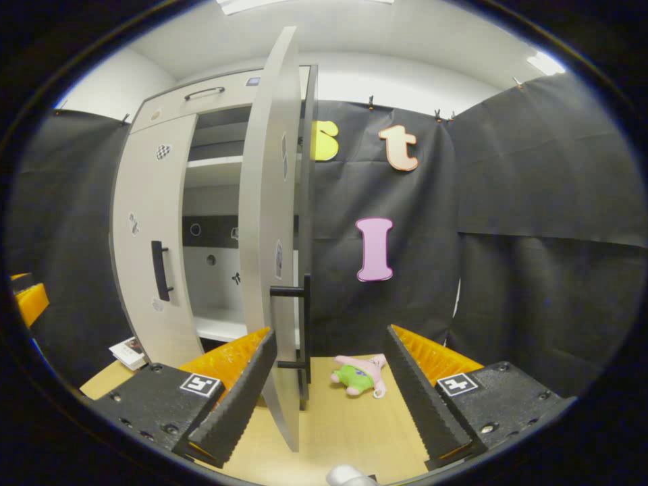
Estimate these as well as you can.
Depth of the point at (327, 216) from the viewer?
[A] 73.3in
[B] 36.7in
[B] 36.7in
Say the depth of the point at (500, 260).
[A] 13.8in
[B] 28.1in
[B] 28.1in
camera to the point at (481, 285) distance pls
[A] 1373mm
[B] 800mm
[B] 800mm
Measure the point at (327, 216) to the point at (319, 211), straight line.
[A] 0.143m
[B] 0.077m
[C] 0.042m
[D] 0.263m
[C] 0.042m
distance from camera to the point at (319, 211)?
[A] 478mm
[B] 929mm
[B] 929mm
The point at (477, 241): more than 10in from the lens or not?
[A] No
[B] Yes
[B] Yes
